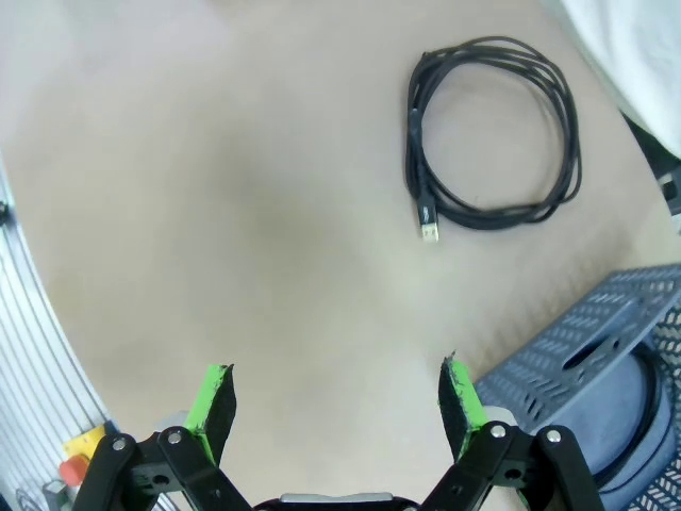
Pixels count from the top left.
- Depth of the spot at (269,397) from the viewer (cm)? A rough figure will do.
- 31 cm
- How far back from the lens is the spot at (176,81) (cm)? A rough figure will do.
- 31 cm
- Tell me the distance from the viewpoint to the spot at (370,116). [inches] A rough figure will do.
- 12 in
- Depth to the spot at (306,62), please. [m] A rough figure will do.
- 0.31 m
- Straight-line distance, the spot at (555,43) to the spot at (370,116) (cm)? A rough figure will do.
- 22 cm
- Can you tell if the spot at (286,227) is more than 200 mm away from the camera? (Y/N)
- Y
